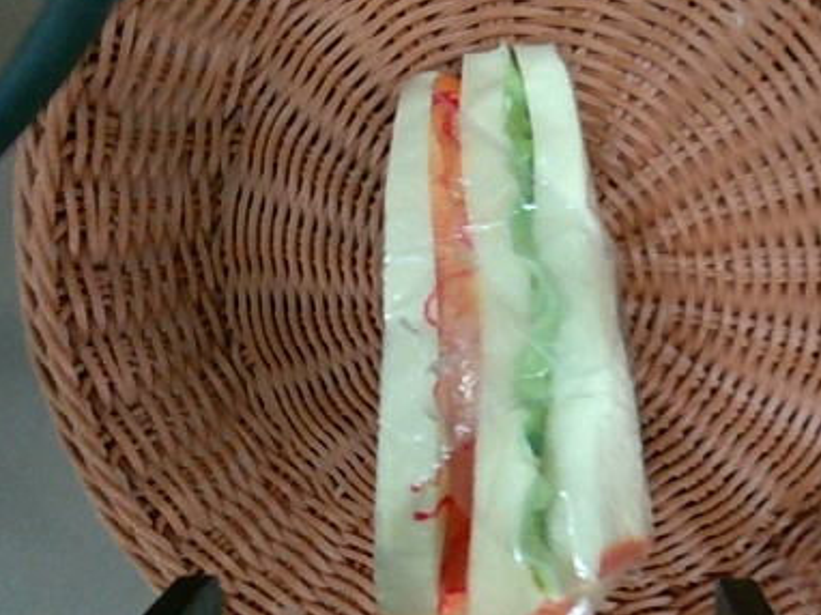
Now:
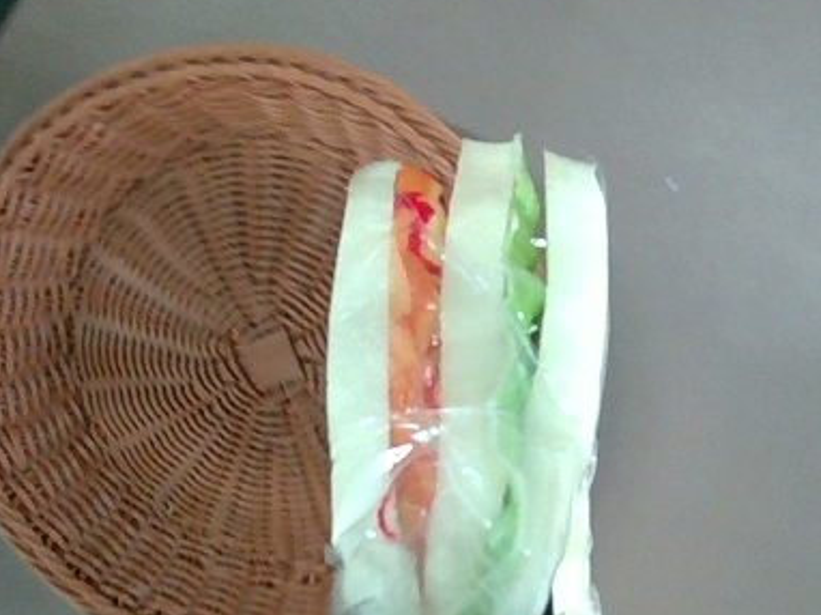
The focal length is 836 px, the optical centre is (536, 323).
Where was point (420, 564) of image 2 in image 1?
moved
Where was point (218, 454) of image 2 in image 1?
hidden
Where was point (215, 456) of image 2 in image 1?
hidden
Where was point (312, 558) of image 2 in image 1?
hidden
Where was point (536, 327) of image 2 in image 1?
moved
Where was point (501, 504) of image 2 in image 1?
moved
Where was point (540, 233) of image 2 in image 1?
moved
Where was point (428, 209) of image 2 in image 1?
moved
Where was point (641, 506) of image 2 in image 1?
out of view
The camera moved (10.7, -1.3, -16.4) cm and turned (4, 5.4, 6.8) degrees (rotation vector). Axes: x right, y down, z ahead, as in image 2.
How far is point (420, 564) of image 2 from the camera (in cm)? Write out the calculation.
Match in image 1: it moved, so can't triangulate
Estimated depth: about 12.0 cm
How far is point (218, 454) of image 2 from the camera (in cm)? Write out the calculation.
Match in image 1: hidden, so can't triangulate
Estimated depth: about 43.0 cm
